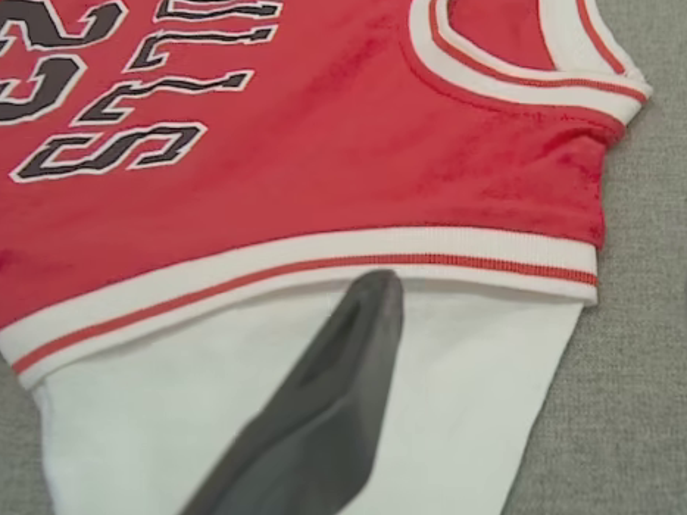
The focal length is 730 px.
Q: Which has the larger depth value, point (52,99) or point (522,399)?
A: point (52,99)
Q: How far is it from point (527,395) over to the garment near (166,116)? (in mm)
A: 170 mm
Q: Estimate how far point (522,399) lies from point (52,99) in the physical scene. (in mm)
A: 223 mm
